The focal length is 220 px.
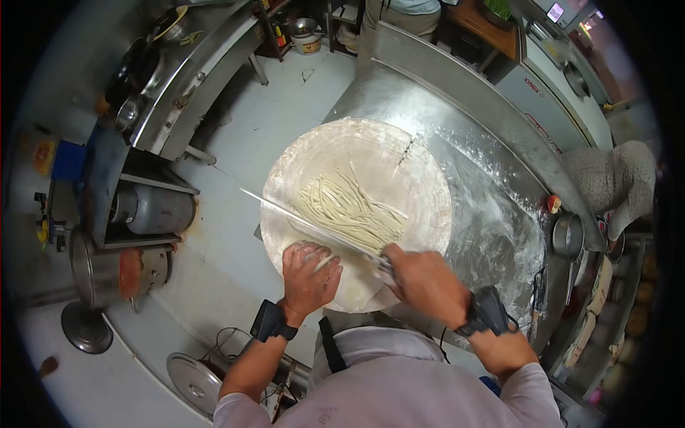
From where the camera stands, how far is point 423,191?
0.399 m

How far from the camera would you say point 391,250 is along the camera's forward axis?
27.0cm

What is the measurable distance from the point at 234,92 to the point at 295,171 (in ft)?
4.752

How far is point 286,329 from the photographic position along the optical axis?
0.337 metres

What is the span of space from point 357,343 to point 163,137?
1100 millimetres

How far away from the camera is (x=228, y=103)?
4.379 feet

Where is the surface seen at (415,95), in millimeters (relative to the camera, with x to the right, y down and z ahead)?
(224, -344, 510)

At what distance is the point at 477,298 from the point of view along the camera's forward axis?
0.211m

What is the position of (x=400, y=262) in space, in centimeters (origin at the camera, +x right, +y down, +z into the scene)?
(8.1, 5.3, 26.0)

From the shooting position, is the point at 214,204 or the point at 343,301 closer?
the point at 343,301

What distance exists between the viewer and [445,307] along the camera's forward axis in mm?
238

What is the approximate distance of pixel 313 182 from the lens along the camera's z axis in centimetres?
39.9

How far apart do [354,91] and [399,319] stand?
23.80 inches

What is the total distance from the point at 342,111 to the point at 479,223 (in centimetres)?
46.6

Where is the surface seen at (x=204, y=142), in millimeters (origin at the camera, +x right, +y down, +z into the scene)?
(-954, -565, 1324)

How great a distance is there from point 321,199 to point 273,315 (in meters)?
0.216

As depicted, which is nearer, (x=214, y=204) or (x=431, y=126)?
(x=431, y=126)

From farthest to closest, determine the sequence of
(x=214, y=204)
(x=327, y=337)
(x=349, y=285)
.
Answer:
(x=214, y=204) > (x=327, y=337) > (x=349, y=285)

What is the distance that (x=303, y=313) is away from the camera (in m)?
0.362

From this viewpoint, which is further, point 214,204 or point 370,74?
point 214,204

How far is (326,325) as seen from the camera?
54.8 centimetres

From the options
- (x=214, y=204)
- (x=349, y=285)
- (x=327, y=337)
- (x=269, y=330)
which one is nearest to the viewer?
(x=269, y=330)

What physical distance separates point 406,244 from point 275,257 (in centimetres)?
25.3
